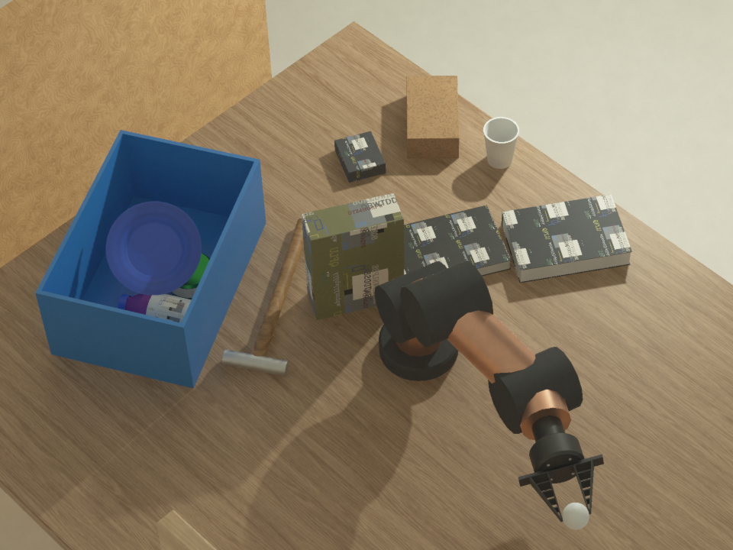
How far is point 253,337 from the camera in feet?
10.633

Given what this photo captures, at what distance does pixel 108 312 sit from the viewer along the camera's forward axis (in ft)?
10.091

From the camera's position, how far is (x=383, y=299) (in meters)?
3.089

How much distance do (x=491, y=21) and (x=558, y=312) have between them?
1.500 m

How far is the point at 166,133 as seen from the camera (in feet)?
13.059

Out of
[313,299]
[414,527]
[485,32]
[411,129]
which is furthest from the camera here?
[485,32]

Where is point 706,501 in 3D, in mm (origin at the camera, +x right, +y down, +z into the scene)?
(544, 362, 3015)

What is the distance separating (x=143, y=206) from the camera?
3.248 meters

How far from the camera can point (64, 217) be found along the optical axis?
3.888 meters

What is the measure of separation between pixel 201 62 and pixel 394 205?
0.943 meters

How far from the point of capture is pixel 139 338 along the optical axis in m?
3.106

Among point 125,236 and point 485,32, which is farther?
point 485,32

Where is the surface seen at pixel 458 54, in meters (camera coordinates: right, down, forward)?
(0.221, -0.529, 4.526)

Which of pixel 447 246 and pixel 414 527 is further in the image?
pixel 447 246

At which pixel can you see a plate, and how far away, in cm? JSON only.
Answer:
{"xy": [153, 248], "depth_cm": 324.8}

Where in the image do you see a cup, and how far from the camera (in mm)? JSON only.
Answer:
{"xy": [500, 141], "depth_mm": 3479}

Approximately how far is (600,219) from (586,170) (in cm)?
95.6

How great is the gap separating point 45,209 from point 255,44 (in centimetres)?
58.5

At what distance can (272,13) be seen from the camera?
4.630 metres
